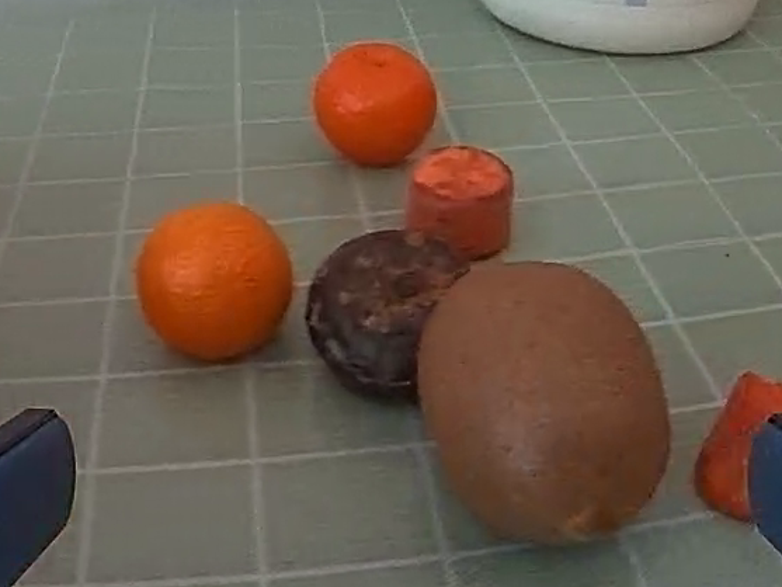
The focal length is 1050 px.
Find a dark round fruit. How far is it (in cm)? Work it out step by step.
Position in the image: (379, 285)
Edge pixels: (344, 382), (407, 232)
Size in pixels = sqrt((407 - 344)**2 + (382 - 232)**2) = 163 px
Physical size ~ 3.9 cm
Distance from the camera = focal length * physical size / size in pixels = 1050 * 3.9 / 163 = 25.1 cm
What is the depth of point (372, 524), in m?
0.21
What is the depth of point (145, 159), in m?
0.35
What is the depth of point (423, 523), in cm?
21.1
